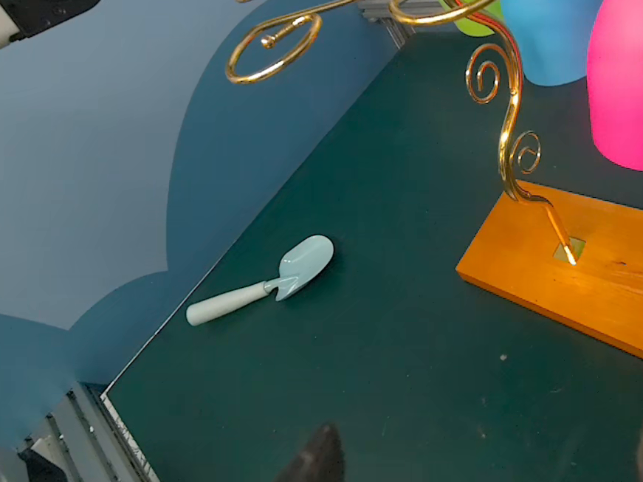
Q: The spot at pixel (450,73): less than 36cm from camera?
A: no
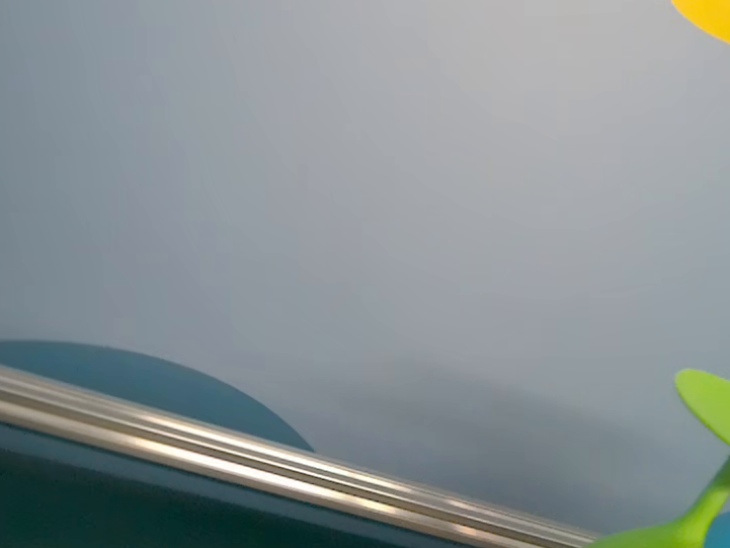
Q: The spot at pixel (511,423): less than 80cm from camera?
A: yes
